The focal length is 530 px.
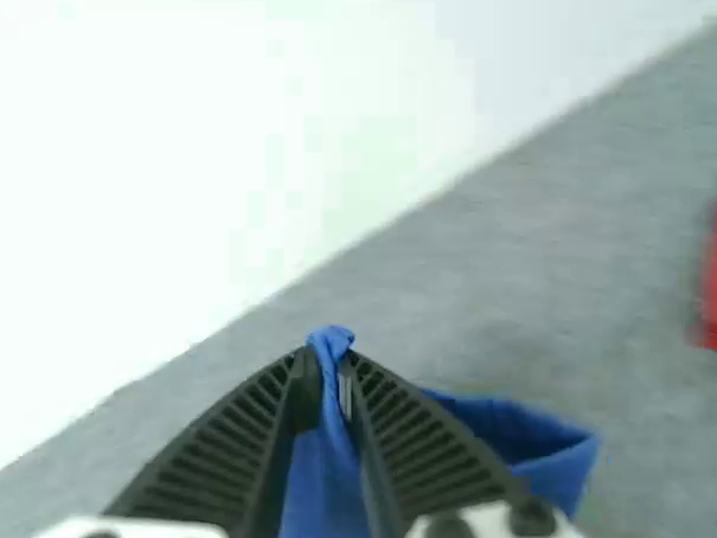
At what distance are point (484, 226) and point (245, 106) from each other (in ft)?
0.794

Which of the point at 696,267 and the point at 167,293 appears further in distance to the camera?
the point at 167,293

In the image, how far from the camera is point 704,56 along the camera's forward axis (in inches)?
22.45

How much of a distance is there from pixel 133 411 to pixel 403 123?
37.0 cm

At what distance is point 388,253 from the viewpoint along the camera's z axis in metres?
0.528

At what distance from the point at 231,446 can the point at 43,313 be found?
447 millimetres

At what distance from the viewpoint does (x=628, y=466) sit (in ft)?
1.088

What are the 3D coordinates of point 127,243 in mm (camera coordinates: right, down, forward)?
(-200, -22, 465)

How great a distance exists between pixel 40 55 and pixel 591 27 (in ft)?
1.678

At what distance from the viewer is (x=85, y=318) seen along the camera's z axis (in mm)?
488

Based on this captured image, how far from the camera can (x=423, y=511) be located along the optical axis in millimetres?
82

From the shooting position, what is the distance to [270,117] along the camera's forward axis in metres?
0.457

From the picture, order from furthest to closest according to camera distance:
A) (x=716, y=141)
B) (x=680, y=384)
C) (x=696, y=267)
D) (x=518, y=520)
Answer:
1. (x=716, y=141)
2. (x=696, y=267)
3. (x=680, y=384)
4. (x=518, y=520)

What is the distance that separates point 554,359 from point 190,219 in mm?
324

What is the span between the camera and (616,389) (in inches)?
14.39

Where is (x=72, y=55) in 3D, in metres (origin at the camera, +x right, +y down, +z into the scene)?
(-0.196, -0.147, 0.369)

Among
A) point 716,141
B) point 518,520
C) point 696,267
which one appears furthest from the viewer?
point 716,141

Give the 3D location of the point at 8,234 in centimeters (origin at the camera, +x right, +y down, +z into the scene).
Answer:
(-27.1, -2.7, 41.6)

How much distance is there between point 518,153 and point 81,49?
41.1 centimetres

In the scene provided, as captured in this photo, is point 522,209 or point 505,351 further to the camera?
point 522,209

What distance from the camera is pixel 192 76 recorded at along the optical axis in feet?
1.347

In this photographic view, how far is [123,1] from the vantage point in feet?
1.199
